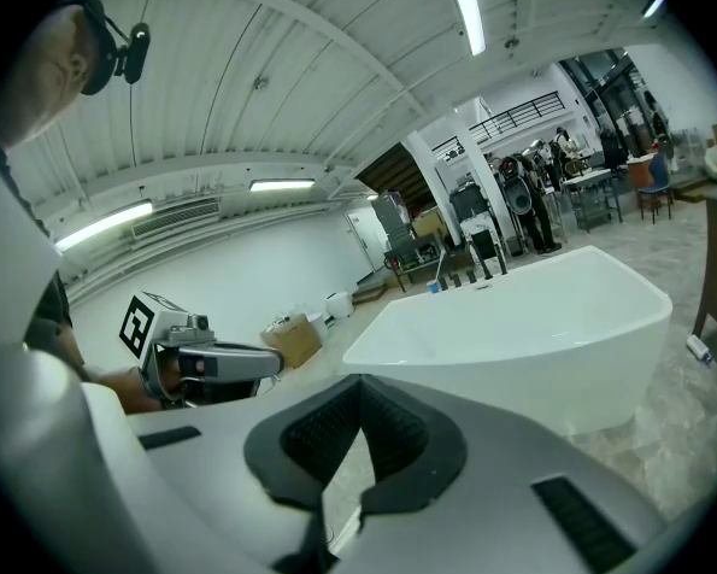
- the spot at pixel [310, 369] range from camera: 241 centimeters.
- distance from camera to the spot at pixel [316, 334]: 300 centimeters.
- Distance (the spot at pixel [197, 224], the spot at pixel [316, 334]): 263 centimeters.
- sensor-to-spot at pixel [362, 206] distance: 546 centimeters.
